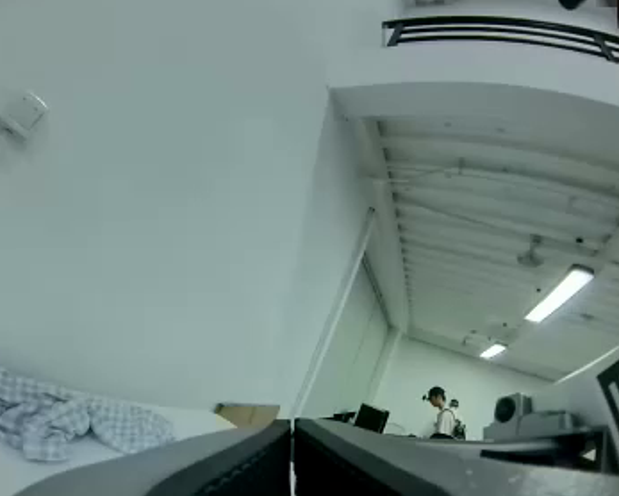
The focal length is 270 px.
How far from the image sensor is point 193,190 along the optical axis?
0.826m

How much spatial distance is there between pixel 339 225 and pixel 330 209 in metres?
0.201

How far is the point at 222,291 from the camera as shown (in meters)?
0.994

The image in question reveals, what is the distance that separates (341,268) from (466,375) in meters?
3.869

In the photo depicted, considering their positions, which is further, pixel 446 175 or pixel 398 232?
pixel 398 232

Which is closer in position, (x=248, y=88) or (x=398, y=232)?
(x=248, y=88)

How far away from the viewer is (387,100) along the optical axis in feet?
4.546

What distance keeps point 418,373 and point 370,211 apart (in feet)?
11.566

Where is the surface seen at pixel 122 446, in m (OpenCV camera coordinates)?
(-0.345, 0.356, 0.346)

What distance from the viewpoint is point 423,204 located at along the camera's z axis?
2.356 m

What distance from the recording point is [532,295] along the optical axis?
2620mm

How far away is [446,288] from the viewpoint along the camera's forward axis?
11.155 feet

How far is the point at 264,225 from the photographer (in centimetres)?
116.5

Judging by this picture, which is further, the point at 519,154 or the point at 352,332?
the point at 352,332

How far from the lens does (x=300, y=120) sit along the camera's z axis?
4.168ft

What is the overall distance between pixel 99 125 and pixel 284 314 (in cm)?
117.0

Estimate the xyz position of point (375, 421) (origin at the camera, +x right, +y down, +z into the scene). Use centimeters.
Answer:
(91.0, 228.6, 307.9)
